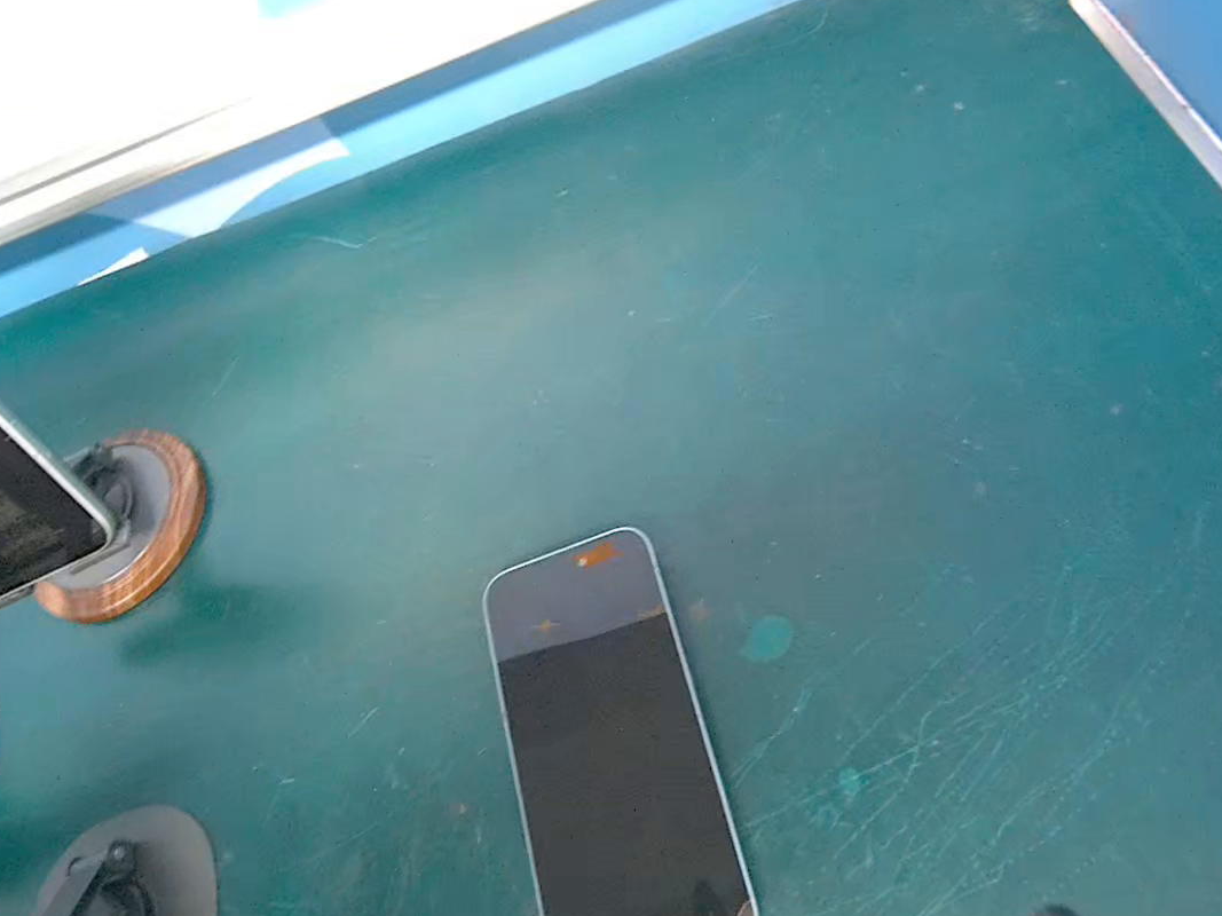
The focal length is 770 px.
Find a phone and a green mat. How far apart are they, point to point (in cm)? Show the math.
Phone: at (620, 766), depth ≈ 27.6 cm
Green mat: at (1072, 483), depth ≈ 28.4 cm
Gap across the image ≈ 19.2 cm
Depth gap = 28.4 - 27.6 = 0.8 cm
Total distance = sqrt(gap across the image^2 + depth gap^2) = sqrt(19.2^2 + 0.8^2) = 19.2 cm
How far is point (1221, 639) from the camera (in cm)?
25.3
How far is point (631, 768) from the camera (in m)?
0.275
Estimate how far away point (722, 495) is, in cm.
31.3
